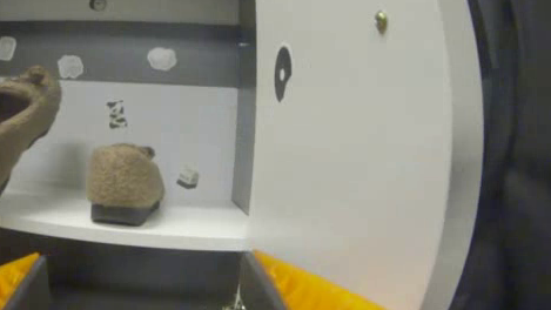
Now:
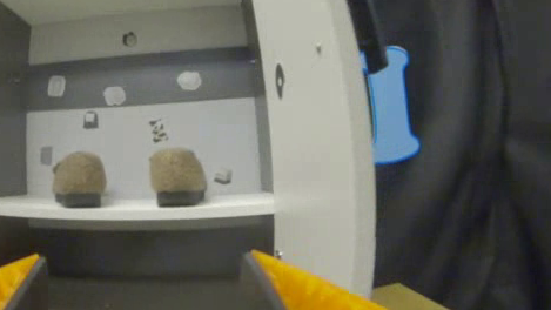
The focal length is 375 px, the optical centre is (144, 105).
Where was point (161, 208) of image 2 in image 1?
[95, 225]
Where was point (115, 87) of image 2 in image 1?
[73, 57]
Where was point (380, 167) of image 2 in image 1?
hidden
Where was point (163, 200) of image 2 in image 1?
[98, 215]
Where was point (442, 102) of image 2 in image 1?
hidden
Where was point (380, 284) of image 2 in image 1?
out of view
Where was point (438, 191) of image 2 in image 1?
hidden
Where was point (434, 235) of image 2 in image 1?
hidden
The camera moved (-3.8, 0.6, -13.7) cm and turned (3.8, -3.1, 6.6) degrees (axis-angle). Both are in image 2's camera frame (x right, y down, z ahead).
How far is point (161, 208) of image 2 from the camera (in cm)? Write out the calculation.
In image 1: (95, 225)
Lens distortion: too large to triangulate
Depth ≈ 48.9 cm
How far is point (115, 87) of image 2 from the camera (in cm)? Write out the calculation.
In image 1: (73, 57)
Lens distortion: too large to triangulate
Depth ≈ 80.1 cm
